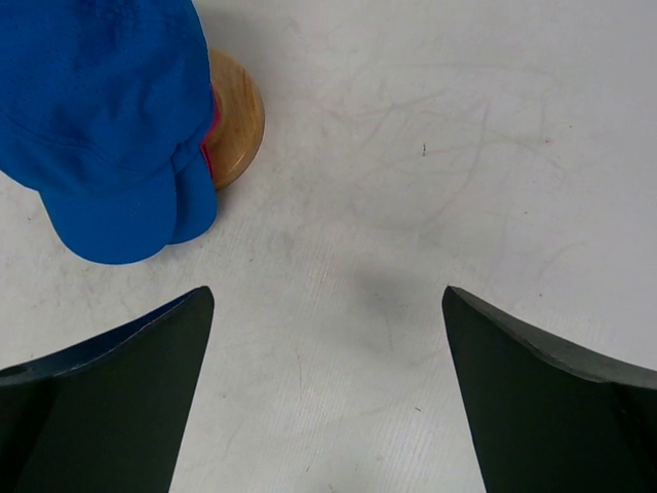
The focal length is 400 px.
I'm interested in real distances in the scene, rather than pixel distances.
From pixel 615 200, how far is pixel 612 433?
1.215 feet

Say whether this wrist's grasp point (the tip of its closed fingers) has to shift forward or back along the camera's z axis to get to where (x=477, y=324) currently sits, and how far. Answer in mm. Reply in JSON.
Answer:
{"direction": "back", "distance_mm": 33}

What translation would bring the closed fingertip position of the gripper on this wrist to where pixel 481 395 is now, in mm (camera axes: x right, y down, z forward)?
(45, 24, -35)

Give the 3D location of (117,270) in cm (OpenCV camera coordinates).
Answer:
(-22.9, 2.0, 42.9)

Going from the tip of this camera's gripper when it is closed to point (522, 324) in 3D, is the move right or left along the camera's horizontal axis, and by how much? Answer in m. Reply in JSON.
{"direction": "right", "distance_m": 0.053}

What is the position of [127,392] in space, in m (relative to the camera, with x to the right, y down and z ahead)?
(-0.046, 0.032, 0.090)

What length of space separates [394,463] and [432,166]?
28.1cm

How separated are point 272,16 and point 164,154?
9.26 inches

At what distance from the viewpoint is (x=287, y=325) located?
39.5cm

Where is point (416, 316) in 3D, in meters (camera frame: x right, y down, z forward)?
(0.081, 0.061, 0.376)

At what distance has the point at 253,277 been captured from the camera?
0.404 meters

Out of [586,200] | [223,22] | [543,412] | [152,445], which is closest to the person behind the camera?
[543,412]

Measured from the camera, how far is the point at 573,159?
1.191 ft

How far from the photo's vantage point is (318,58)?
40.7cm

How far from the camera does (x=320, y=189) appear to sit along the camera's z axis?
1.307ft

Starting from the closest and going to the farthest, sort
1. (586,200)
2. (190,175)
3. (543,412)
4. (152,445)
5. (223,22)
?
(543,412), (152,445), (190,175), (586,200), (223,22)

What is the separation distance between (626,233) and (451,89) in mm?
205

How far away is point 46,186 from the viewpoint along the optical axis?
26.8cm

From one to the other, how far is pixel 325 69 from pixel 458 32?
5.25 inches

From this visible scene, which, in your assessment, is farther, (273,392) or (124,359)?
(273,392)

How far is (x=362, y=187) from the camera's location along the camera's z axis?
1.285 ft

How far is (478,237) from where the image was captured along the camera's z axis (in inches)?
14.62

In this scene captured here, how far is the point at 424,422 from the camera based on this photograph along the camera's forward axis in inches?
14.49

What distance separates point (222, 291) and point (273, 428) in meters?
0.145

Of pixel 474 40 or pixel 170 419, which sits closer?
pixel 170 419

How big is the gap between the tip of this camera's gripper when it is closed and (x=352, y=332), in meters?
0.243

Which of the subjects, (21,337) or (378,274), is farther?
(21,337)
